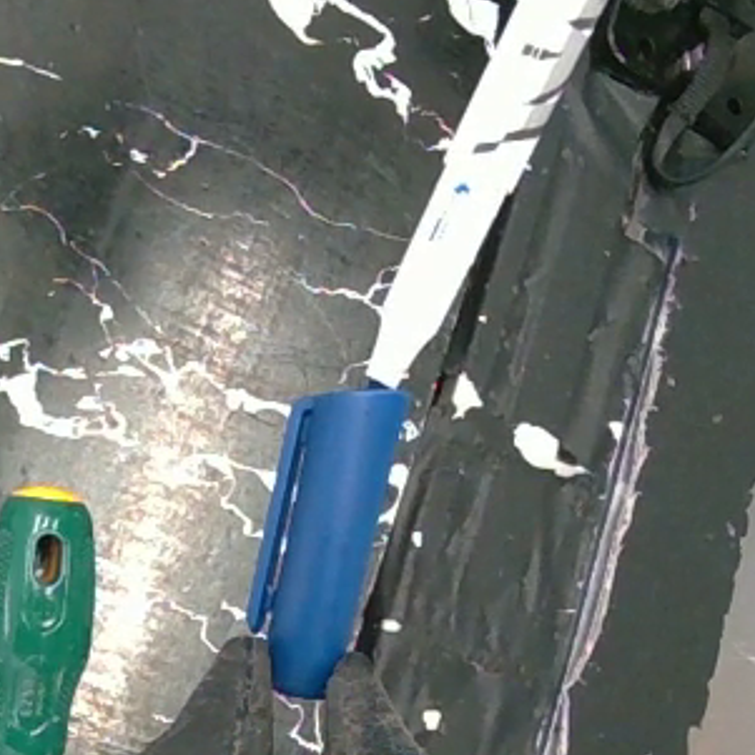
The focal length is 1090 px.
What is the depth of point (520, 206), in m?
0.340
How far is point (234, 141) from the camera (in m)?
0.301
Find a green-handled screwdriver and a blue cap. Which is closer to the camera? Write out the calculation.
Green-handled screwdriver: at (33, 610), depth ≈ 24.3 cm
Blue cap: at (314, 545), depth ≈ 13.9 cm
Compare the depths: 13.9 < 24.3
Answer: blue cap
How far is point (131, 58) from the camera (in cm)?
29.1
